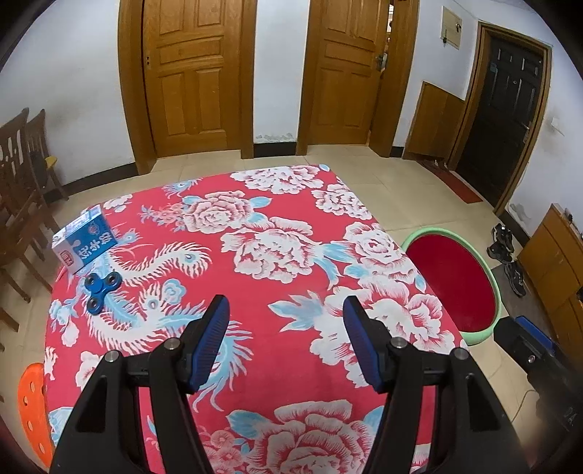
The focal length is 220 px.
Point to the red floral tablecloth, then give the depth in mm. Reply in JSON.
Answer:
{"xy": [277, 255], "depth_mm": 296}

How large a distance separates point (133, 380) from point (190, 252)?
248 mm

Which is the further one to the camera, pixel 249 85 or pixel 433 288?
pixel 249 85

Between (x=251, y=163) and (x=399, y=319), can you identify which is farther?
(x=251, y=163)

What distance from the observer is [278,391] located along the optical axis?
6.97 inches

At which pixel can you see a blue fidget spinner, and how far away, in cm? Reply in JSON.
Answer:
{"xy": [101, 290], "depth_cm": 21.8}

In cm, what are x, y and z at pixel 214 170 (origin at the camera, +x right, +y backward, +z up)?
(-55.5, -156.1, 53.4)

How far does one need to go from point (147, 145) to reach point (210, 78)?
0.760 m

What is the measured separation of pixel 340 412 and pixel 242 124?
1744mm

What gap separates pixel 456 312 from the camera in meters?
0.404

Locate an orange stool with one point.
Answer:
(32, 400)

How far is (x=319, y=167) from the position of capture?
0.485 metres

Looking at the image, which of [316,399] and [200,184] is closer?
[316,399]

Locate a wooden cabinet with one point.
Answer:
[553,262]

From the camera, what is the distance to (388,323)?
22.9cm

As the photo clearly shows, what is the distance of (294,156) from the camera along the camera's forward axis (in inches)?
70.27

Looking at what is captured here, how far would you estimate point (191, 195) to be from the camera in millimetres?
384

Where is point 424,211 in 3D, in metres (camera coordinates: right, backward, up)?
(0.977, -1.391, 0.216)

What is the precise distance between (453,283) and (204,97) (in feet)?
6.344

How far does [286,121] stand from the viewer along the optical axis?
5.157ft

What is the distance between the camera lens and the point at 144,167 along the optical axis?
1495 mm
